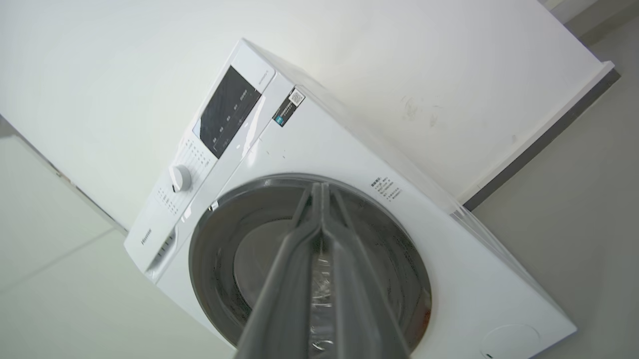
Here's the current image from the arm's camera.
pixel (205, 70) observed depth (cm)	107.3
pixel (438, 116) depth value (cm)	91.3
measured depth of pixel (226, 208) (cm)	44.9
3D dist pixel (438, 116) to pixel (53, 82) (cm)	197.3
